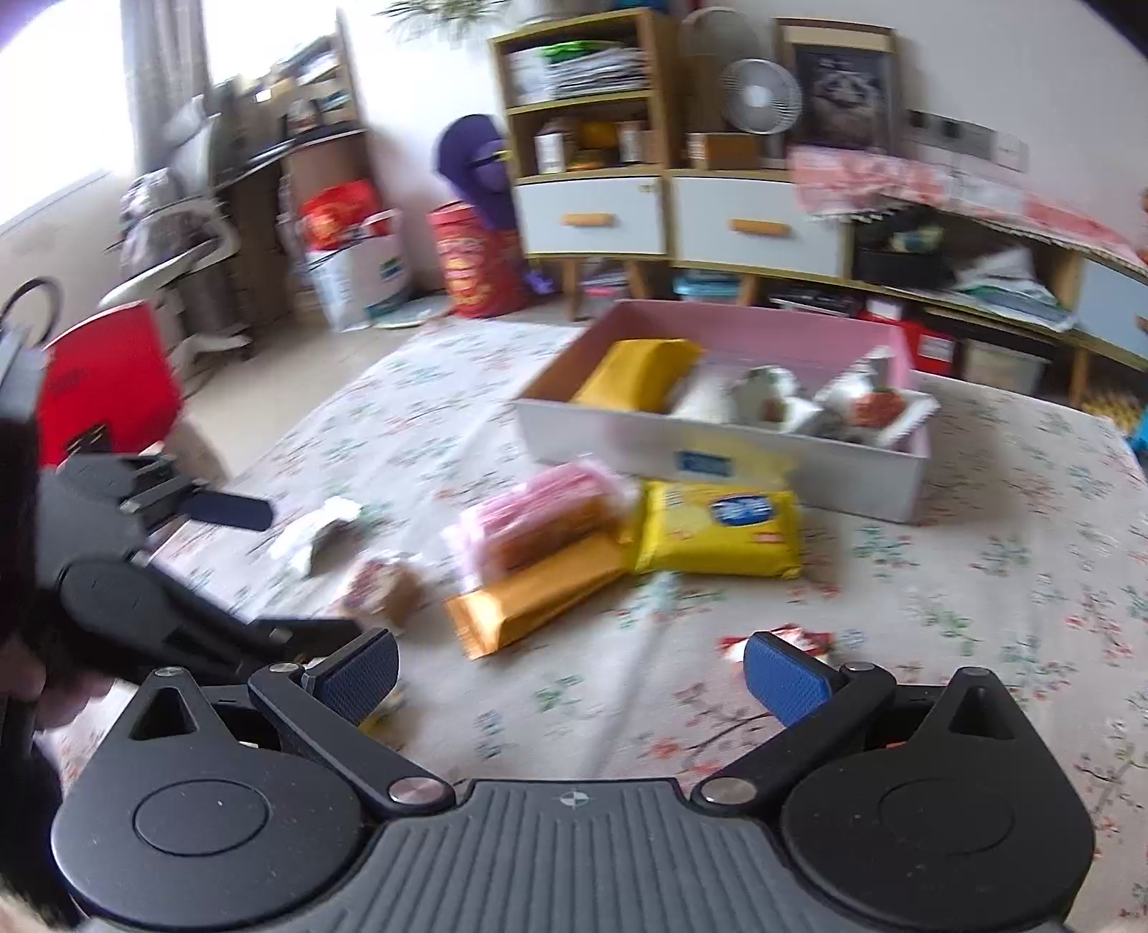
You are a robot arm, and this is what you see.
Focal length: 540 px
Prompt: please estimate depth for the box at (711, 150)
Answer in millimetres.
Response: about 890 millimetres

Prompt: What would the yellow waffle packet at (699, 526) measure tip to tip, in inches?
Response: about 3.1 inches

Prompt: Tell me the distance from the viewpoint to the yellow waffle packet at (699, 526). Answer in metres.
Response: about 0.255 metres

